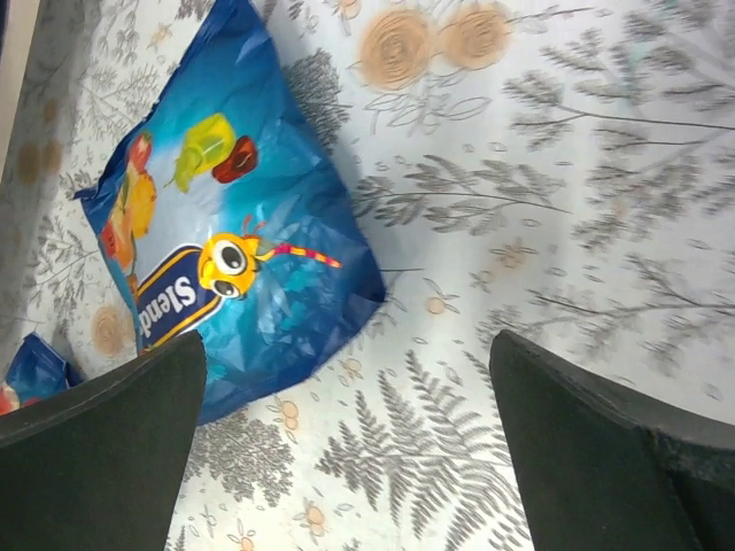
The camera is separated from the point at 609,323 by 201 mm.
The picture puts the point at 448,434 at a depth of 235 mm.
From where the picture was taken, the point at 712,79 is about 184 mm away.
In camera coordinates, the point at 298,290 has a depth of 231 mm.
From the lens, the point at 53,471 is about 72 mm away.
In the comparison between the point at 393,510 and the point at 39,54, the closer to the camera is the point at 393,510.
distance from the point at 53,471 to the point at 712,79 is roughly 229 mm
